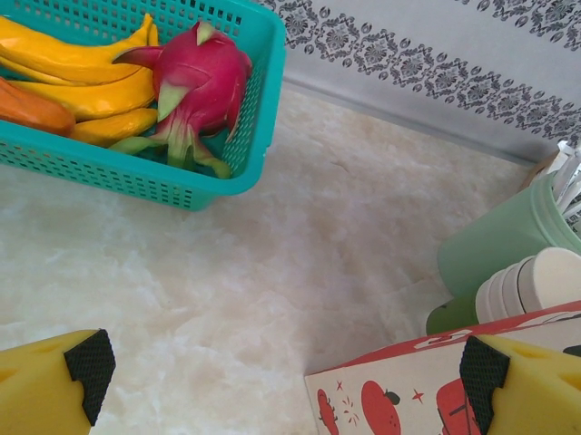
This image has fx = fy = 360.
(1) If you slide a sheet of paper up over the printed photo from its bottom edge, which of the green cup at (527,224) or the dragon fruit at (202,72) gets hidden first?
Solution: the green cup
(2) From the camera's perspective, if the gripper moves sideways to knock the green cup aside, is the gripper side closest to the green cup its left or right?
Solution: right
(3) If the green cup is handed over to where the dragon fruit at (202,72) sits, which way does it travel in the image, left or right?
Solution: left
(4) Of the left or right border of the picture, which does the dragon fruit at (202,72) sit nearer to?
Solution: left
